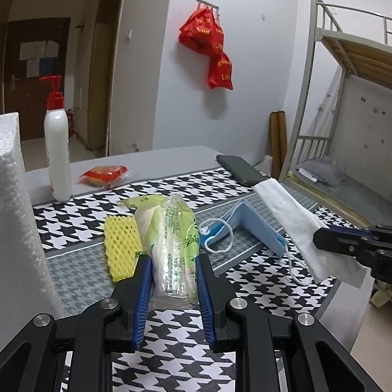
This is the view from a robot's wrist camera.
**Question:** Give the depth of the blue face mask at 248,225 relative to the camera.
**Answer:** 32.3 cm

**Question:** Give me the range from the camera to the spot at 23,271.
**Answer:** 9.1 cm

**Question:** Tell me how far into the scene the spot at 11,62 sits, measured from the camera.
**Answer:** 203.6 cm

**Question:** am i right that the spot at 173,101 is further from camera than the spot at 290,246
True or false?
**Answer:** true

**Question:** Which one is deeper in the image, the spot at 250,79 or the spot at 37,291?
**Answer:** the spot at 250,79

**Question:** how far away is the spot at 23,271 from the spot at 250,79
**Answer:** 204.6 cm

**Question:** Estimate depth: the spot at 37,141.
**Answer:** 278.0 cm

